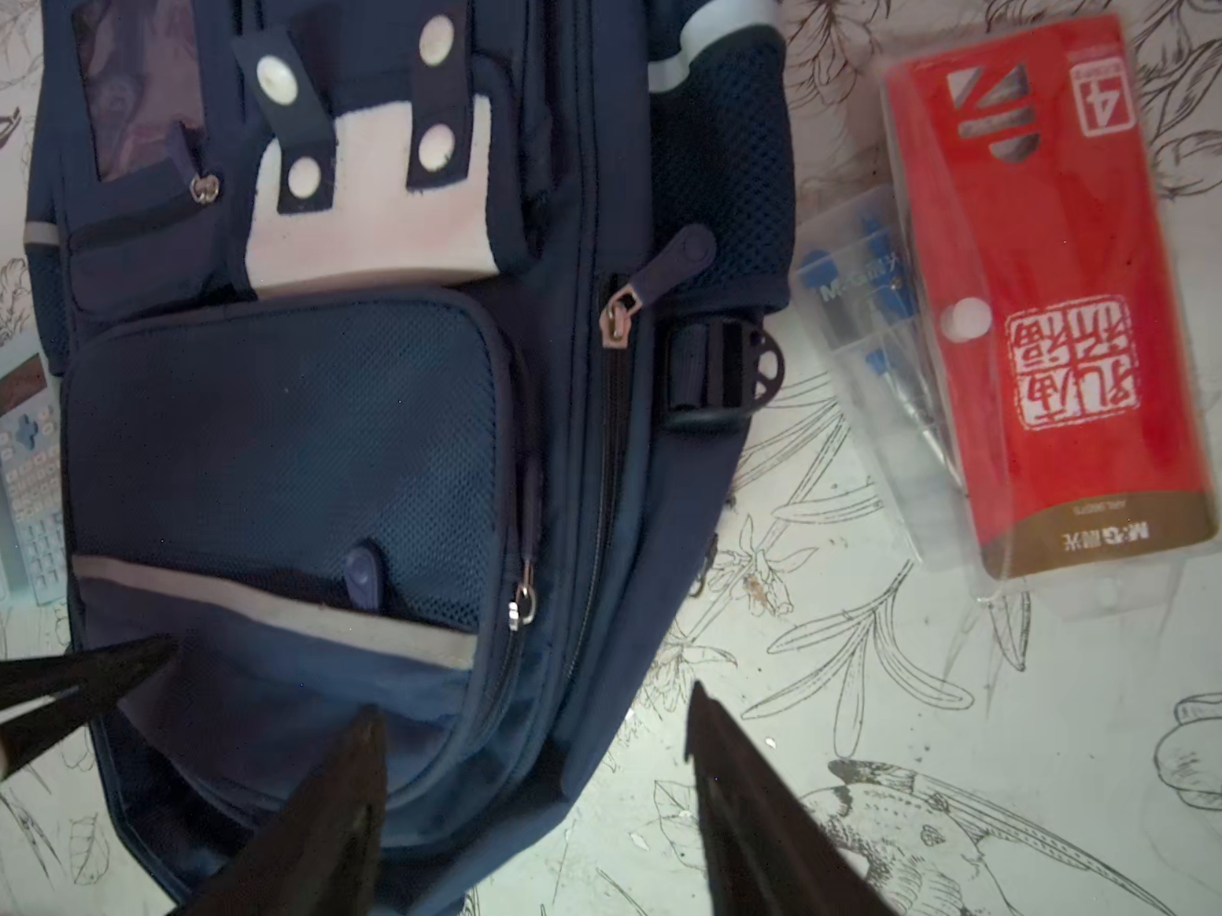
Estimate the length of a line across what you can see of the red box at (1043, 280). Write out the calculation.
Actual size ≈ 16.2 cm
Opposite edges: (996, 38), (1099, 559)
Apparent size = √((1099 - 996)² + (559 - 38)²) = 531 px
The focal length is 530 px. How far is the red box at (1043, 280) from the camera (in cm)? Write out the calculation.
Distance = focal length × actual size / apparent size = 530 × 16.2 / 531 = 16.2 cm
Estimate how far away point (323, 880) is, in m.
0.069
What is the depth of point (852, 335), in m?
0.198
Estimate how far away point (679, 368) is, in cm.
15.8
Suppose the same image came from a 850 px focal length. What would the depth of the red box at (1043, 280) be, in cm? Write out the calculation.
Distance = focal length × actual size / apparent size = 850 × 16.2 / 531 = 25.9 cm
